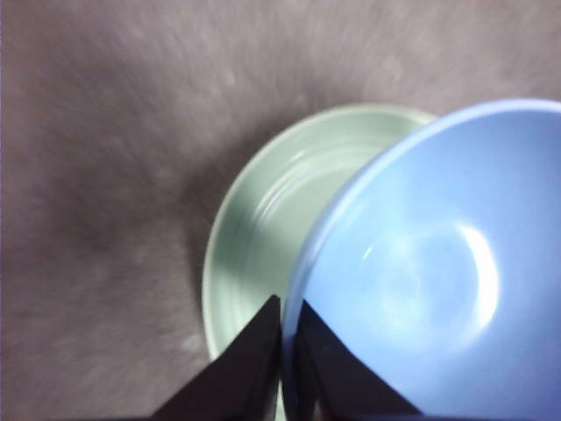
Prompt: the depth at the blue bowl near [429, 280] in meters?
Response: about 0.165 m

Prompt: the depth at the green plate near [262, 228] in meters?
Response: about 0.216 m

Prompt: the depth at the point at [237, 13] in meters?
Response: about 0.244 m

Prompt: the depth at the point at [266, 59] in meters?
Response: about 0.243 m

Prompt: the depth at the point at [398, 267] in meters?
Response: about 0.163 m

